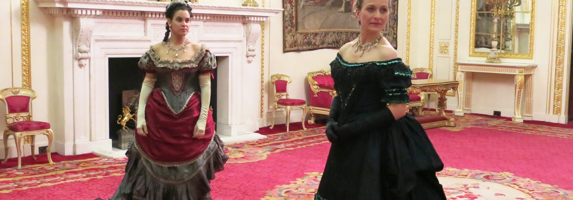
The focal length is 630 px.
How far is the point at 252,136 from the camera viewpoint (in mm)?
7625

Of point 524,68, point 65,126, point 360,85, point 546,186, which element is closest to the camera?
point 360,85

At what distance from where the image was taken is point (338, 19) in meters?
9.41

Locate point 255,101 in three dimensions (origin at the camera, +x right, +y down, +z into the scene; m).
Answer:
(-0.40, 0.02, 8.20)

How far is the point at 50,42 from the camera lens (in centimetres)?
639

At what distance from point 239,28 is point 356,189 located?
17.6 feet

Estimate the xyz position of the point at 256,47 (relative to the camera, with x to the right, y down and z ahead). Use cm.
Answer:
(-38, -68, 818)

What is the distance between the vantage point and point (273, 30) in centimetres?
856

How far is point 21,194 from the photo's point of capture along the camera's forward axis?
487 centimetres

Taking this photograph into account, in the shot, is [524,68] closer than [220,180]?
No

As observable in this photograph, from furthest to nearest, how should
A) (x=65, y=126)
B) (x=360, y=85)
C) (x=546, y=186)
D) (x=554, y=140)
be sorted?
(x=554, y=140)
(x=65, y=126)
(x=546, y=186)
(x=360, y=85)

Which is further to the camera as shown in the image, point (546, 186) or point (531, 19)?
point (531, 19)

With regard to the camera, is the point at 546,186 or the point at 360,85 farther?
the point at 546,186

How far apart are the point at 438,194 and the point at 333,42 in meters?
6.78

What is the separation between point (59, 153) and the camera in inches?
257

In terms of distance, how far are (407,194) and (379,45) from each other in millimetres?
639

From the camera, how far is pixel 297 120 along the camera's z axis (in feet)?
30.1

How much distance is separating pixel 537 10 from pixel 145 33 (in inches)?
233

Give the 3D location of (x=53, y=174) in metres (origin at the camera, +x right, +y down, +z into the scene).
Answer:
(-2.06, 0.66, 5.57)

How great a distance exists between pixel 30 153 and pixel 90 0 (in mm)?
1703

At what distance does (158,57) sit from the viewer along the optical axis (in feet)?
13.3

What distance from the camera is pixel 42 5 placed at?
20.3 ft

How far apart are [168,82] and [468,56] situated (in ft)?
23.9
